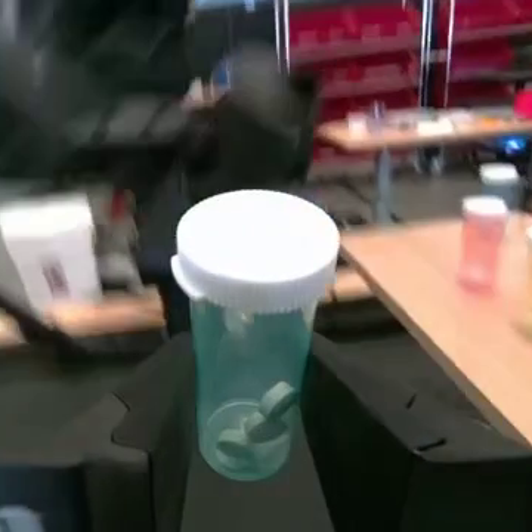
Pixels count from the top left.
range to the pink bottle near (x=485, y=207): 333 mm.
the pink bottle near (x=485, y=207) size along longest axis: 67 mm.
